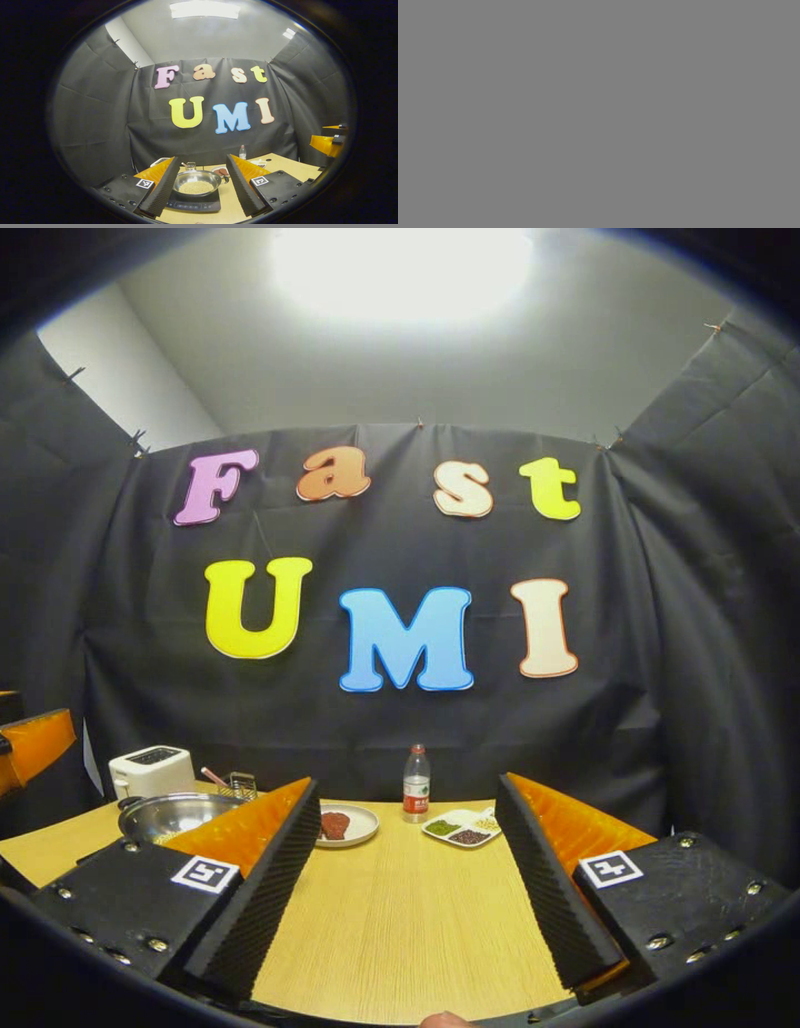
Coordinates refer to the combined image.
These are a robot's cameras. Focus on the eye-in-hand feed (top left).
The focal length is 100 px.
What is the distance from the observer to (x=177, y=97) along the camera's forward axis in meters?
1.006

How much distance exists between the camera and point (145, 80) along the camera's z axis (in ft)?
3.434

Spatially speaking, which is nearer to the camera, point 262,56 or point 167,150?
point 167,150

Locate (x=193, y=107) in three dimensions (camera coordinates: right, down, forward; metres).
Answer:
(-0.058, -0.071, 0.994)

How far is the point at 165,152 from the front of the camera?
2.947 feet

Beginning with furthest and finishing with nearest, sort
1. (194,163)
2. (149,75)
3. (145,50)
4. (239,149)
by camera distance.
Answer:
(145,50)
(149,75)
(239,149)
(194,163)

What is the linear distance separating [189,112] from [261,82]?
3.368ft

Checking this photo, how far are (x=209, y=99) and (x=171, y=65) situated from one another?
0.736 meters

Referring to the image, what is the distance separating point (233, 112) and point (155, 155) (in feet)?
3.164

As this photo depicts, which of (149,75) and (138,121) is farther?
(149,75)

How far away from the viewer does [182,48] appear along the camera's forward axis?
183.2cm

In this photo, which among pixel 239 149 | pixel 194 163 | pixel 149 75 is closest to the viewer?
pixel 194 163

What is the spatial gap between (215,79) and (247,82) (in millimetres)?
388

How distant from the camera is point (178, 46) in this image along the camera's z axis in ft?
5.818

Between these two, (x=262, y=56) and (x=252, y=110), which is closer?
(x=252, y=110)

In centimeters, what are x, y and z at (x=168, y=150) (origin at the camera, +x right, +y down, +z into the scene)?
(-30.5, 41.8, 90.2)

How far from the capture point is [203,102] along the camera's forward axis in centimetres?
100.4

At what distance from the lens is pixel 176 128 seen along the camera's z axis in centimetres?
94.6

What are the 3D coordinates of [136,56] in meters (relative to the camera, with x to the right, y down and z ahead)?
(-1.234, -1.272, 1.334)

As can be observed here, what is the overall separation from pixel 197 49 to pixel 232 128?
7.069ft

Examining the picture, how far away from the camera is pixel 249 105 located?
987mm

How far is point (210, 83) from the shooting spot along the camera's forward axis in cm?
104.7

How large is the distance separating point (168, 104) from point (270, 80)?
1359mm
